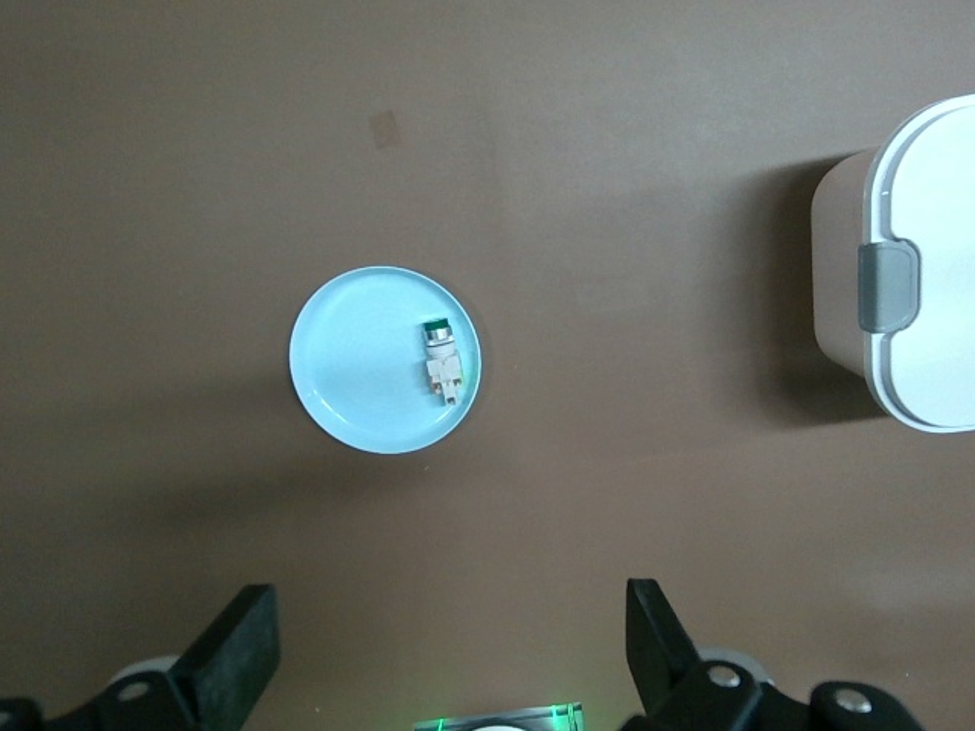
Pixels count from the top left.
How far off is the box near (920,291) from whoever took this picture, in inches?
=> 16.3 in or so.
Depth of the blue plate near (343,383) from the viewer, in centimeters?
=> The blue plate near (343,383) sits about 58.5 cm away.
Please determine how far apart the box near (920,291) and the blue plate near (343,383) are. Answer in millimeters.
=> 487 mm or so.
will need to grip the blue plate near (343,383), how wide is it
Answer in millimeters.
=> Somewhere near 187 mm.
